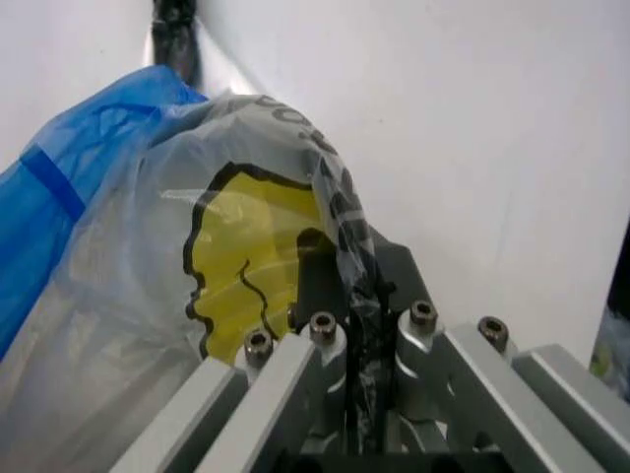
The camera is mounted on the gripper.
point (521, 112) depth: 316 mm.
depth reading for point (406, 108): 338 mm.
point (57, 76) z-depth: 422 mm.
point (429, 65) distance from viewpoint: 323 mm.
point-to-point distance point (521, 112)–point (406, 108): 113 mm.
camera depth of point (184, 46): 355 mm.
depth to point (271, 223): 119 mm.
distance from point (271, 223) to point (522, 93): 312 mm.
